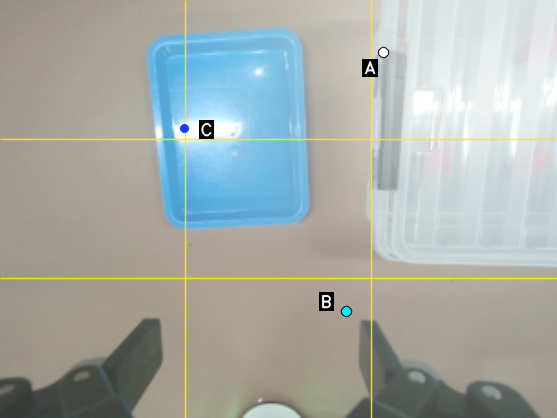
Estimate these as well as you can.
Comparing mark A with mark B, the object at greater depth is mark B.
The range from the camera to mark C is 61.6 cm.
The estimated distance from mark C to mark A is 36.2 cm.
